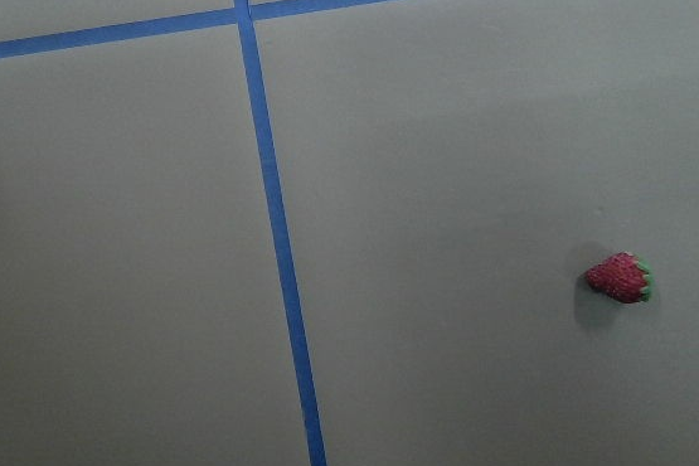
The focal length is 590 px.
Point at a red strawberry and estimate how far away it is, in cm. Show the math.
Position in the image: (621, 276)
Edge pixels: (612, 297), (632, 254)
Span in the image = √((632 - 612)² + (297 - 254)²) = 47 px
Real span ≈ 2.9 cm
Distance = focal length · real span / span in the image = 590 · 2.9 / 47 = 36.4 cm
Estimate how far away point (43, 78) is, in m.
0.36
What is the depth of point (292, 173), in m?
0.37
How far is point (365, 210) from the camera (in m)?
0.37
